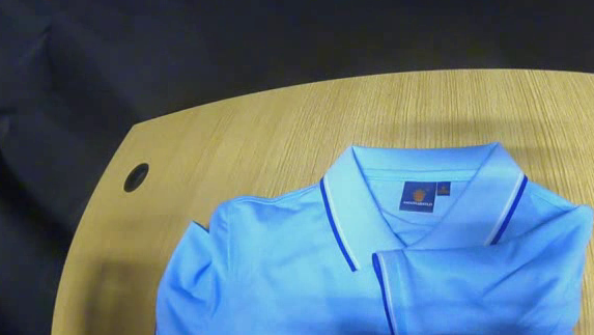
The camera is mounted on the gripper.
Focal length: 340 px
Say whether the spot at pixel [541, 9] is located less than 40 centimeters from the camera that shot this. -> Yes
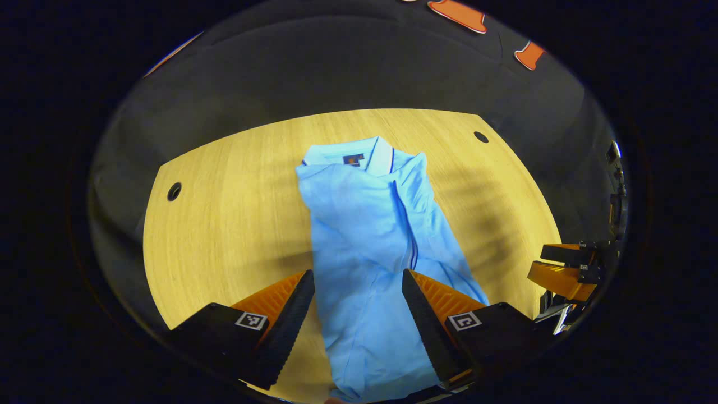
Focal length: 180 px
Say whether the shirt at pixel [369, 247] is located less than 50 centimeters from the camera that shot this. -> Yes
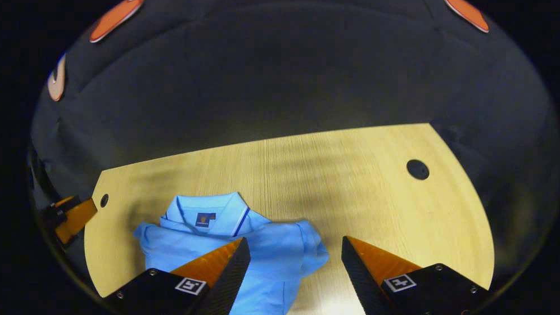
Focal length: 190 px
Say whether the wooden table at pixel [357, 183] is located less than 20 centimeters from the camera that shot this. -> No
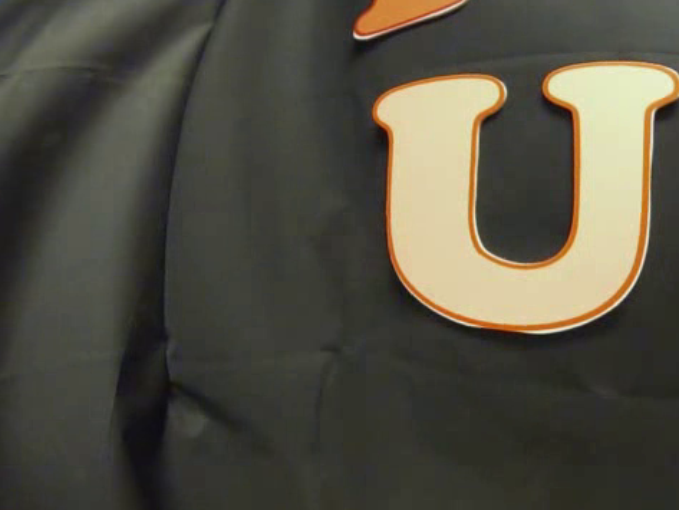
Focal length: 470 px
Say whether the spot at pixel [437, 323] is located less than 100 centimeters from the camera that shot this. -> Yes
